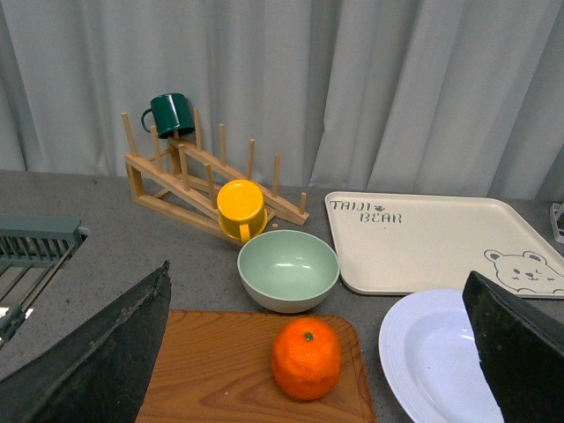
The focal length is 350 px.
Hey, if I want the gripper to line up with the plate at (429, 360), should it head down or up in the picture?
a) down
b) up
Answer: a) down
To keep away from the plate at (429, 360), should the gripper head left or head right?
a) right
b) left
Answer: b) left
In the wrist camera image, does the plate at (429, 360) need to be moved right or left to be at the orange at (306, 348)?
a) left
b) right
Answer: a) left
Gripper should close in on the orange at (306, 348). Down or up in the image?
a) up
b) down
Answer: b) down
